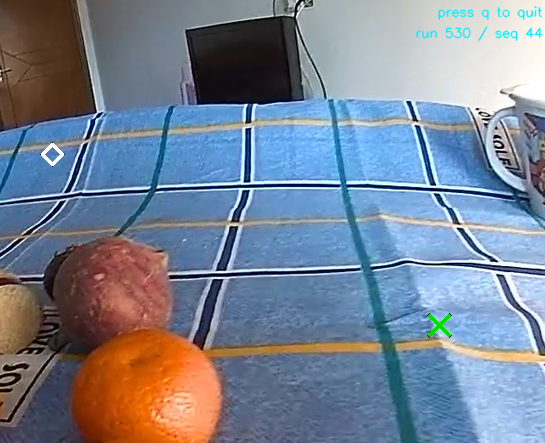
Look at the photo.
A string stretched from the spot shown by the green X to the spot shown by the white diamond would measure 0.40 m.
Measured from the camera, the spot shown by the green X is 0.22 m away.
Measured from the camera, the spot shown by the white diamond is 0.47 m away.
